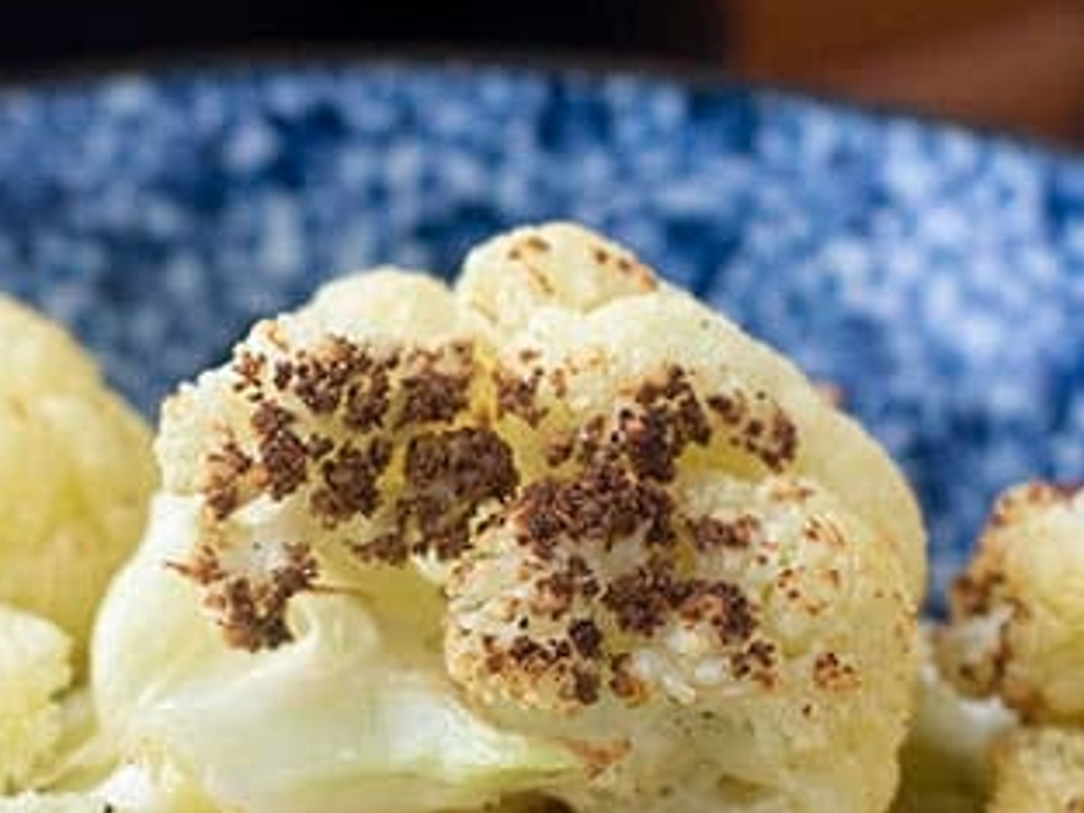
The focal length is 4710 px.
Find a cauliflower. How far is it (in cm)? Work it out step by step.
Position in the image: (526, 575)
Endpoints: (151, 526), (908, 616)
Span in pixels = sqrt((908 - 151)**2 + (616 - 526)**2) = 762 px
True span ~ 5.2 cm
Distance from the camera = focal length * true span / span in pixels = 4710 * 5.2 / 762 = 32.1 cm
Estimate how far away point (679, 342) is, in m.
0.324
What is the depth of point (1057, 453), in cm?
42.5
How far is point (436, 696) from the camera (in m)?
0.324
